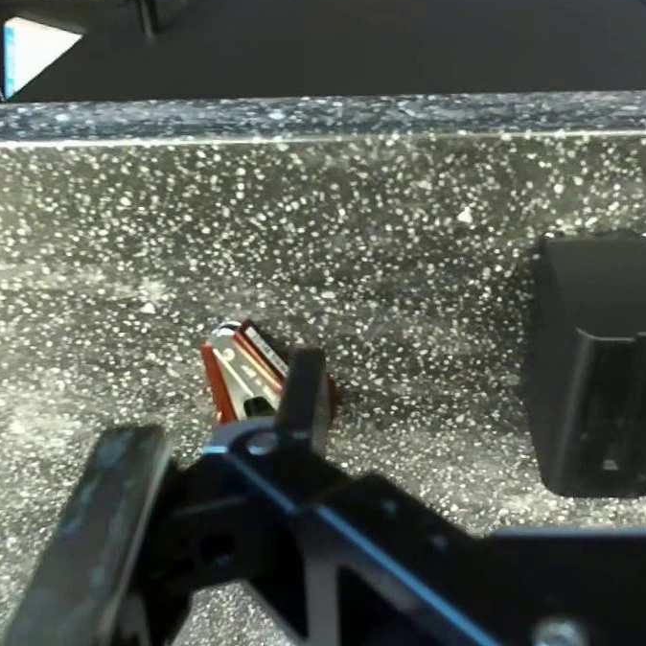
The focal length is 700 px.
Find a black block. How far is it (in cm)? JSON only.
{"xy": [614, 333], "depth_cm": 20.1}
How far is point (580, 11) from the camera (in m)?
0.395
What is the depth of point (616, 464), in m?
0.228
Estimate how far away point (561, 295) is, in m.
0.218
